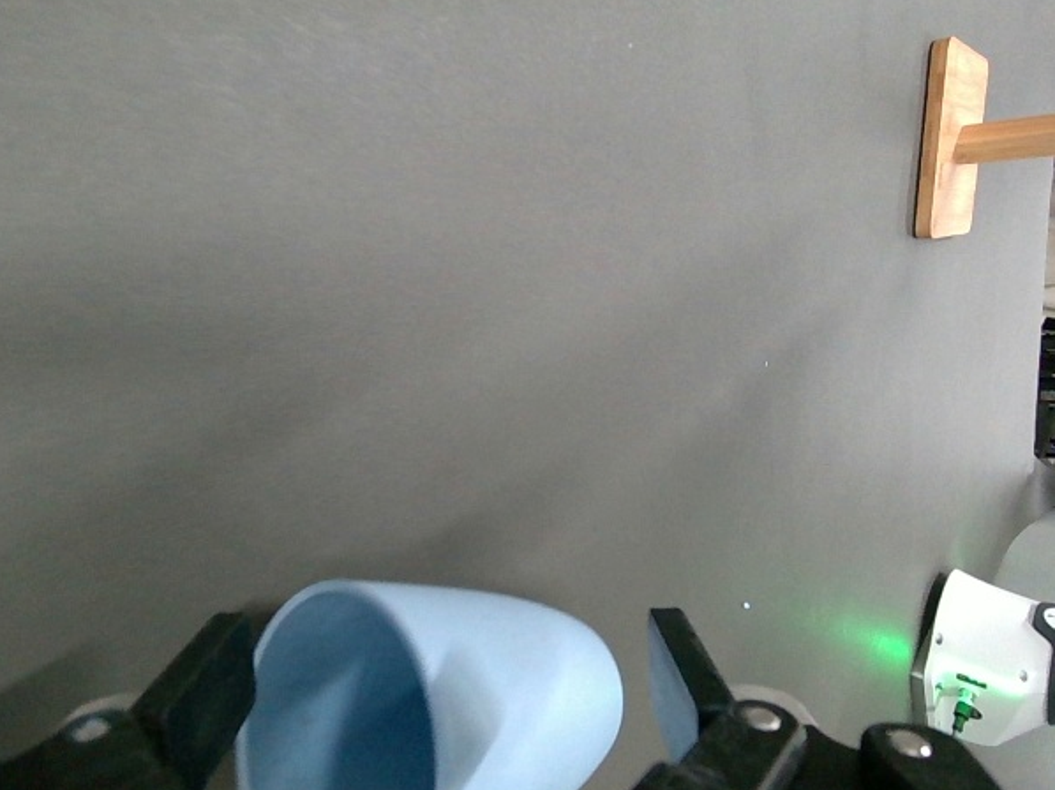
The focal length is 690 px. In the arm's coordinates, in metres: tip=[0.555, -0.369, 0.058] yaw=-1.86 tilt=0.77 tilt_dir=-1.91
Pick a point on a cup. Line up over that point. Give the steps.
Cup: pixel (457, 700)
Spot straight below the gripper: (448, 653)
Gap right in the picture ≈ -0.003 m
Gap up in the picture ≈ -0.009 m
Picture right, in the arm's axes = (cos(yaw), sin(yaw)) = (cos(-1.86), sin(-1.86)) = (-0.285, -0.958)
Picture up, in the arm's axes = (-sin(yaw), cos(yaw)) = (0.958, -0.285)
Move = gap right × picture right + gap up × picture up = -0.003 × (-0.285, -0.958) + (-0.009) × (0.958, -0.285) = (-0.008, 0.005) m
New position = tip + move = (0.555, -0.369) + (-0.008, 0.005) = (0.547, -0.364) m
Distance to move = √((-0.008)² + 0.005²) = 0.009 m
Lined up already (within 0.02 m)? 0.009 < 0.02, so yes
